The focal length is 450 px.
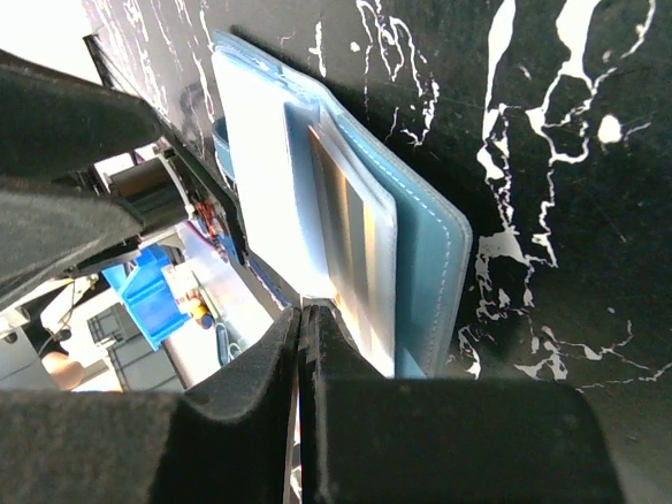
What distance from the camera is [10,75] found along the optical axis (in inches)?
5.34

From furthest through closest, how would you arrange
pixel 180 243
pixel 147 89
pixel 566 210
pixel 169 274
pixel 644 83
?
pixel 169 274
pixel 180 243
pixel 147 89
pixel 566 210
pixel 644 83

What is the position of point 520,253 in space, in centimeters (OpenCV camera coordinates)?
(4.3, 0.0, 10.6)

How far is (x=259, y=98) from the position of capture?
166 mm

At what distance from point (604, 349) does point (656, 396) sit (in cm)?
1.3

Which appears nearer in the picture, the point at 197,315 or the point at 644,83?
the point at 644,83

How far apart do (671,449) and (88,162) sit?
0.19 metres

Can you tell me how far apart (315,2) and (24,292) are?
0.12 meters

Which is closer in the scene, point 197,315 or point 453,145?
point 453,145

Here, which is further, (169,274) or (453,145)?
(169,274)

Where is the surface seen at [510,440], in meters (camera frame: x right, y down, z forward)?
(0.012, 0.013, 0.032)

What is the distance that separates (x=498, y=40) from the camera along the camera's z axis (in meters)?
0.09

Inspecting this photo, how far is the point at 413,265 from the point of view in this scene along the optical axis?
11.9cm

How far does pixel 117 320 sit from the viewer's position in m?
2.62

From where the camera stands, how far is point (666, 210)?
0.244 feet

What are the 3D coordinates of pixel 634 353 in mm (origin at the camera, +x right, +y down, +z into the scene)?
(61, 21, 92)

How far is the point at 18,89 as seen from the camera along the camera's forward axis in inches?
5.46

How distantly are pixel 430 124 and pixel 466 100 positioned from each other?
0.046 ft

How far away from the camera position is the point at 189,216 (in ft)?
1.33

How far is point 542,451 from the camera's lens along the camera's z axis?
1.24 inches

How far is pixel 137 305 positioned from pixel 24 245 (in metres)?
0.83

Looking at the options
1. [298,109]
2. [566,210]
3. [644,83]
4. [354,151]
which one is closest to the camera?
[644,83]

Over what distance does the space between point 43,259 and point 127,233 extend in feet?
0.09
